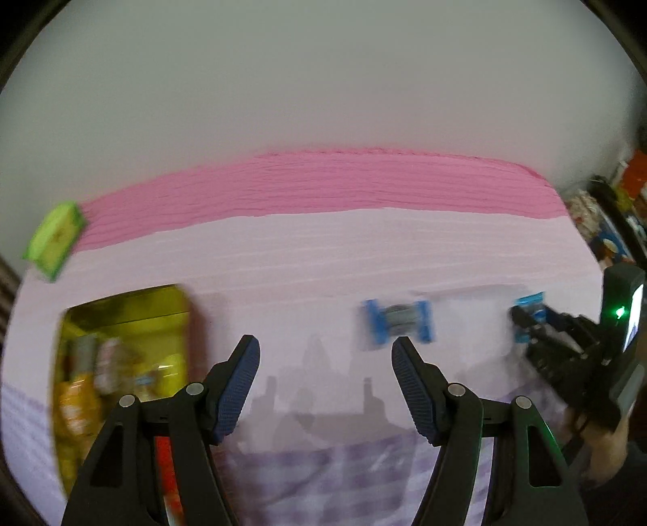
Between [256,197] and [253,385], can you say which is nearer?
[253,385]

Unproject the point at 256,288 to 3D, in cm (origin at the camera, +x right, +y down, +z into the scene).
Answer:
(-6.4, 1.3, 23.1)

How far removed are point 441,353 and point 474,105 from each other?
0.41 meters

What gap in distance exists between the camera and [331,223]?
0.28 meters

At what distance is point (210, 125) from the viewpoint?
0.30 m

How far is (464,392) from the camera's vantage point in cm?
6.9

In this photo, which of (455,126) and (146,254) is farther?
(455,126)

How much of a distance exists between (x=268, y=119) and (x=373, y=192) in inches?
7.62

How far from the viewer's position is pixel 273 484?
13.5 cm

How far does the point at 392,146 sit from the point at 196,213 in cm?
32.6

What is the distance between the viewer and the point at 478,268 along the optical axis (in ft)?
0.82

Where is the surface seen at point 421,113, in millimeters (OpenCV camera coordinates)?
(160, -264, 325)

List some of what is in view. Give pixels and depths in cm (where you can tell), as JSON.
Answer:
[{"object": "small green box", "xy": [55, 240]}, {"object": "yellow tin", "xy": [125, 365], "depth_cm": 15.9}]

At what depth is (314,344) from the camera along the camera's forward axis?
0.20 metres

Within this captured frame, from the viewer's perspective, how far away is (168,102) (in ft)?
0.82

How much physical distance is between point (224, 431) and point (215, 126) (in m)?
0.39

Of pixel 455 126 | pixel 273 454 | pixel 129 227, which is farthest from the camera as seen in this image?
pixel 455 126

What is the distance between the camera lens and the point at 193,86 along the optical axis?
0.24m
